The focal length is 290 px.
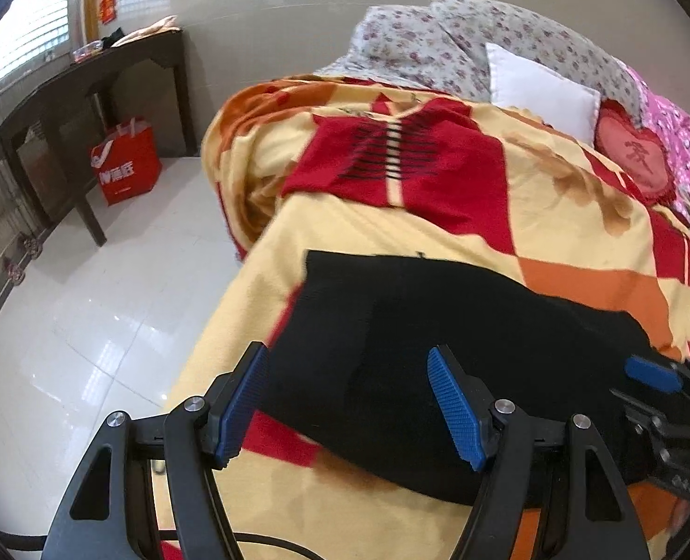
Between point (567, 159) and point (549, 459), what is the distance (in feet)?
1.513

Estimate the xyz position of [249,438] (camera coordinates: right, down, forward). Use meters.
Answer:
(-0.054, 0.089, 0.138)

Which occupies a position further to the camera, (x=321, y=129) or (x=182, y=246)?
(x=182, y=246)

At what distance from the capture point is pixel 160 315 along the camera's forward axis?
763 millimetres

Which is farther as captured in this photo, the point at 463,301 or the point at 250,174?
the point at 250,174

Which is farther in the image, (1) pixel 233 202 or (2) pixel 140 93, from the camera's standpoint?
(2) pixel 140 93

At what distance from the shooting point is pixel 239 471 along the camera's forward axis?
4.92 inches

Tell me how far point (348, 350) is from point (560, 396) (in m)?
0.147

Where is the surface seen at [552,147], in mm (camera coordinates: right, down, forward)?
(320, -205, 324)

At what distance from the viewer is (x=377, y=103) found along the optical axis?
0.428 m

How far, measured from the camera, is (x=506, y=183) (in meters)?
0.261

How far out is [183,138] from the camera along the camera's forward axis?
1.320 metres

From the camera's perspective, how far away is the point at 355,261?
0.629ft

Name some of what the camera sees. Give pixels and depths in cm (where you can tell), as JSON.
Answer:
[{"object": "red heart cushion", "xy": [631, 157]}, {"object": "dark wooden table", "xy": [84, 82]}, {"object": "white pillow", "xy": [538, 91], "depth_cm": 53.0}, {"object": "white tiled floor", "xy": [70, 329]}, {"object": "red bag", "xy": [126, 161], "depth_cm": 101.2}]

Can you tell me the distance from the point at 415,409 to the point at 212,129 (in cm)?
45.5

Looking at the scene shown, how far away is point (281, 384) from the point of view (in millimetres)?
137

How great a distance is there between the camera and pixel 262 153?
36.9 centimetres

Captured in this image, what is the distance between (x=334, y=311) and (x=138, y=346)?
0.826 metres
